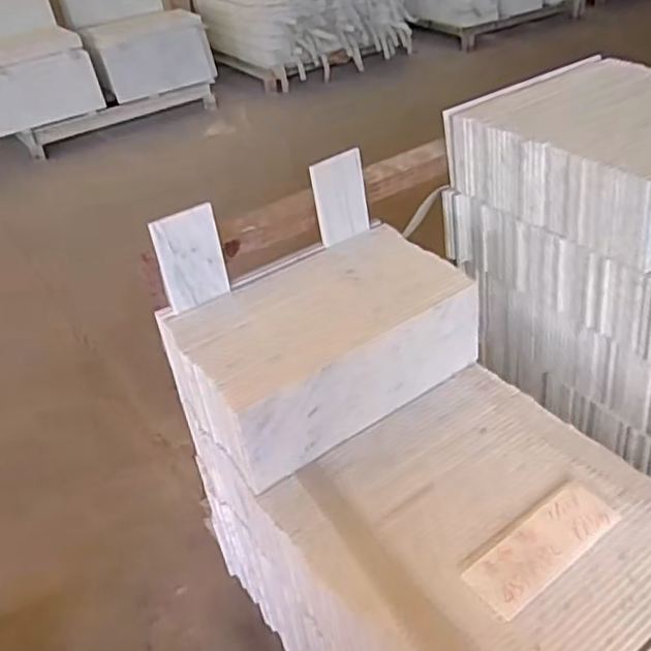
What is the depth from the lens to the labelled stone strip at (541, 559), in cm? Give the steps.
Edge pixels: (481, 600), (598, 496)
Actual span across the view ≈ 20.3 cm
Span in the image = √((598 − 481)² + (600 − 496)²) = 157 px
Focal length ≈ 670 px
Depth = focal length × actual span / span in the image = 670 × 20.3 / 157 = 86.6 cm
